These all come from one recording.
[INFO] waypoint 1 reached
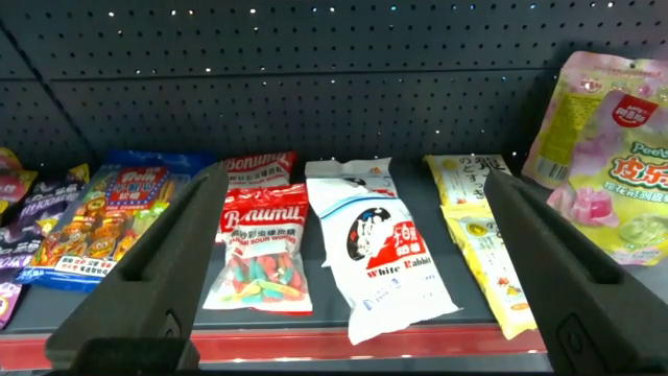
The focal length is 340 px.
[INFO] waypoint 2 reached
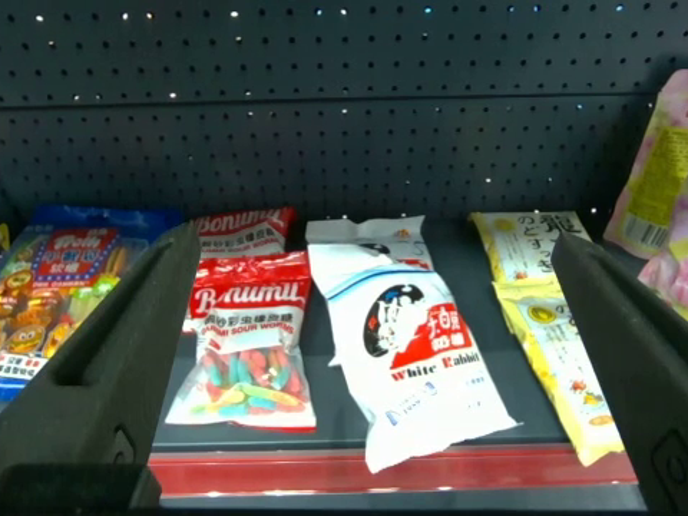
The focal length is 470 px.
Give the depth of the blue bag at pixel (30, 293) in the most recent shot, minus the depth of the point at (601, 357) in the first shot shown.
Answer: 0.389 metres
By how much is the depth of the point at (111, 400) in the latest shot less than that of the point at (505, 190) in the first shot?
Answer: 0.038 metres
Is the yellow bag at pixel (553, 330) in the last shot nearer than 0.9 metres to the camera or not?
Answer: yes
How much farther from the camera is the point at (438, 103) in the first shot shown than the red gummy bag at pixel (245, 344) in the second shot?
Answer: 0.088 metres
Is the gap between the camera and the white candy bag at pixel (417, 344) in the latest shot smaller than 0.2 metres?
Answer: no
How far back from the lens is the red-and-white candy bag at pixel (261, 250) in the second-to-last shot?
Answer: 0.436 metres
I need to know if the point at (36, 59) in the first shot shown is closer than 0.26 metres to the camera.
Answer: no
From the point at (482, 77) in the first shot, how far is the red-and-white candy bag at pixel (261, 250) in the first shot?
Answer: 0.395 metres
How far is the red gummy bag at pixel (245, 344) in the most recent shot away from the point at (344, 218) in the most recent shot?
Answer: 0.226 metres
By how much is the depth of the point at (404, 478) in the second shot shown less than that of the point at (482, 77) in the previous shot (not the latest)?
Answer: 0.087 metres
